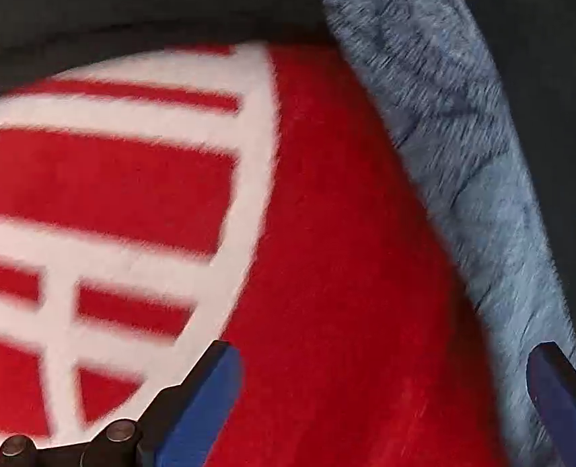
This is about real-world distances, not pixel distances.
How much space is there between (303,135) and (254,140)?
19mm

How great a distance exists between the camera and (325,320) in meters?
0.146

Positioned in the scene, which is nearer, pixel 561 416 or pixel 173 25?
pixel 561 416

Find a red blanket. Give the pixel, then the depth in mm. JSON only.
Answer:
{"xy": [313, 246], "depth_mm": 150}

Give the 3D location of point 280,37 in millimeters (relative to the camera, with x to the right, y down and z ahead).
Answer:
(-6, -79, 157)

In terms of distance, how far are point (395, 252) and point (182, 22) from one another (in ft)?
0.421

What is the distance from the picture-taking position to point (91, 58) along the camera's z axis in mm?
152

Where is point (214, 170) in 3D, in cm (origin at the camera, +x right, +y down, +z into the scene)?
(-2.7, -2.3, 15.1)

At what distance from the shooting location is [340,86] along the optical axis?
158 millimetres

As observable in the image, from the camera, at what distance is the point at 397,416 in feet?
0.466

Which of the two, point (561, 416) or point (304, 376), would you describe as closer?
point (561, 416)

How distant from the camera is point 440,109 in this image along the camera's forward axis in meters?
0.143

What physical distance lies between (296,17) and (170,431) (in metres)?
0.153

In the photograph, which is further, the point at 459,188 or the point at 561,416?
the point at 459,188

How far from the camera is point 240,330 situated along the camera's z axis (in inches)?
5.68

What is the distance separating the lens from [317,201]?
15.2 centimetres

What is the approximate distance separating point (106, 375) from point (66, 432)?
3.5 centimetres

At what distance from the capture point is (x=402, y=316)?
0.147m
